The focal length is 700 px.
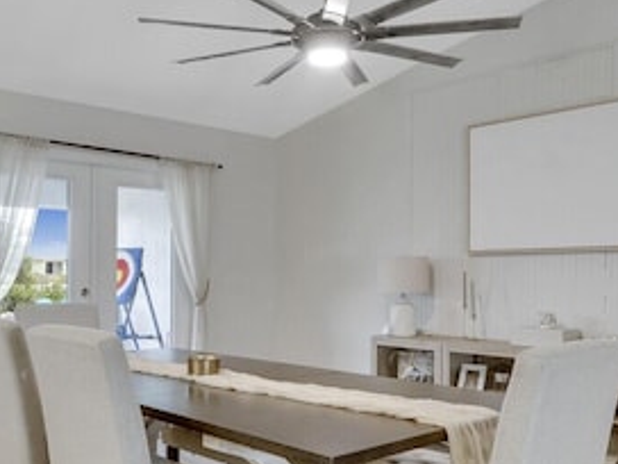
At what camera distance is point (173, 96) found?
5.23 meters

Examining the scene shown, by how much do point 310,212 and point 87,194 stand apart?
195 cm

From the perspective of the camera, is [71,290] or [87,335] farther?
[71,290]

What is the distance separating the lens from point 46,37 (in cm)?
417

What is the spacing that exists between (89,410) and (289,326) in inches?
173

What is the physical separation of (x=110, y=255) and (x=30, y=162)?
3.13ft

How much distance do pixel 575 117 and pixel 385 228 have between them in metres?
1.64

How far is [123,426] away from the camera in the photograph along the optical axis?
181cm

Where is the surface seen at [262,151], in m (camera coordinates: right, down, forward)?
(-0.45, -0.73, 6.31)

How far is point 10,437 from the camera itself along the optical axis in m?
2.38

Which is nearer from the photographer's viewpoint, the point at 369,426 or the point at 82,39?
the point at 369,426

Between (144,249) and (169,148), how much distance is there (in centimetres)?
83

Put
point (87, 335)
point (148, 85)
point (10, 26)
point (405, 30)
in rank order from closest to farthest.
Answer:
point (87, 335), point (405, 30), point (10, 26), point (148, 85)

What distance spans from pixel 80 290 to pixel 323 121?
2484 millimetres

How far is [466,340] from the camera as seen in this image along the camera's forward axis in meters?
4.81

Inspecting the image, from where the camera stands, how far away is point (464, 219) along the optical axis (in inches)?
200

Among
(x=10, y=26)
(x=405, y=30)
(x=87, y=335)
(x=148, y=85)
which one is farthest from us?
(x=148, y=85)

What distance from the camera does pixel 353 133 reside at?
19.2 ft

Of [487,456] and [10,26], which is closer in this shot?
[487,456]

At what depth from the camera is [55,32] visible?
414cm

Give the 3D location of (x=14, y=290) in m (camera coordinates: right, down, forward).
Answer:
(-2.06, 0.40, 4.70)

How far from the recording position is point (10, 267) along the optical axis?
4595 millimetres

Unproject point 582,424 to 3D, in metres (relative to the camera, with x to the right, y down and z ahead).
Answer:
(0.64, 0.45, 1.71)
